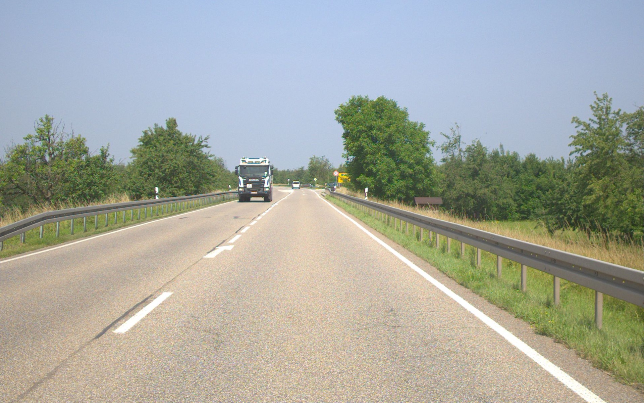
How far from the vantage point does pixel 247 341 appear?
35.7 feet

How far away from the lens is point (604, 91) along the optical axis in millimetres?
71431

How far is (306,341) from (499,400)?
320cm

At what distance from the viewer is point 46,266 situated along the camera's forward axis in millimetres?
20681

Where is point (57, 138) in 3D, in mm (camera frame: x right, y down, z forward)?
(-12167, -2718, 53355)

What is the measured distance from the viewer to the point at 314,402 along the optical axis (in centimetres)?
792

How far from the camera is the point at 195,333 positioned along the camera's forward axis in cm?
1147

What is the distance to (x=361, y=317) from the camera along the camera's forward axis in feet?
42.0

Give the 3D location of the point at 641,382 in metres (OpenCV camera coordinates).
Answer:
(2.45, 1.39, 8.73)

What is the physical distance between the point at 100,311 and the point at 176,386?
16.5 ft

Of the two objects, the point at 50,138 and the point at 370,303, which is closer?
the point at 370,303

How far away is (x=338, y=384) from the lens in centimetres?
862

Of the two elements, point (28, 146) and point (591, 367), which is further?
point (28, 146)

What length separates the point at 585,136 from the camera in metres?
70.2

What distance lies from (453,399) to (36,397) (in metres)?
2.93

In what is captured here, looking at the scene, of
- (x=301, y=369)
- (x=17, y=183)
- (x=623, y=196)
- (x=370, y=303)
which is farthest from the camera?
(x=623, y=196)

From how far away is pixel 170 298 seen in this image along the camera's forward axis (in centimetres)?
1470

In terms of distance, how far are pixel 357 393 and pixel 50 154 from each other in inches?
1839

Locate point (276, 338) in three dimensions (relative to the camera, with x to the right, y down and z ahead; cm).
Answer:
(-43, 136, 1123)

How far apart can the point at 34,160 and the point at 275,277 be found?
117 feet

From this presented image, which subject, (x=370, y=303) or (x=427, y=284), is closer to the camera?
(x=370, y=303)

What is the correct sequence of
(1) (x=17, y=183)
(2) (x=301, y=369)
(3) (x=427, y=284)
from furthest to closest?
(1) (x=17, y=183) > (3) (x=427, y=284) > (2) (x=301, y=369)

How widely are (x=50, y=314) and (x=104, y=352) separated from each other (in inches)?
122
